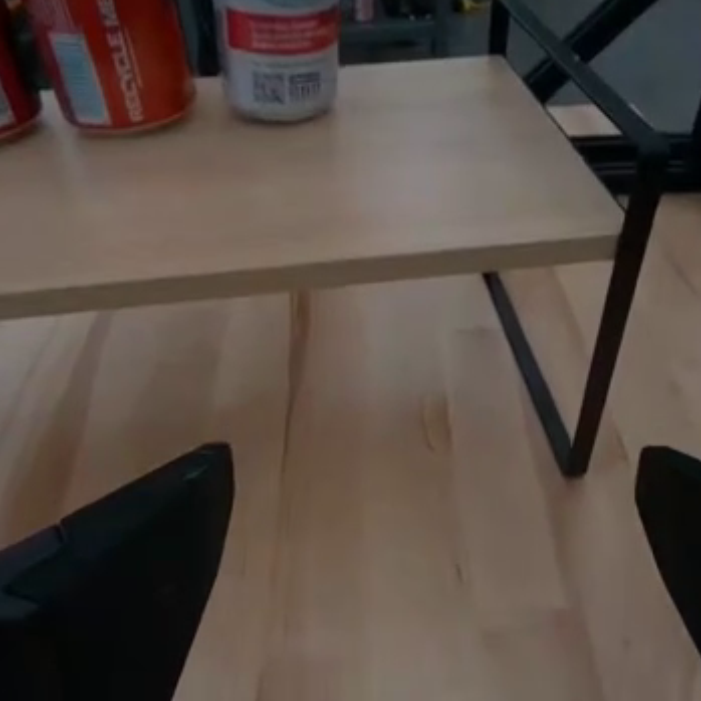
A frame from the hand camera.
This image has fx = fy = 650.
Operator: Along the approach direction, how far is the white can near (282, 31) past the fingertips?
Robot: 0.224 m
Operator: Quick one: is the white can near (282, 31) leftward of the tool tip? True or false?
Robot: true
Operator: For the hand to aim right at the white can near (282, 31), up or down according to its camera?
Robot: up
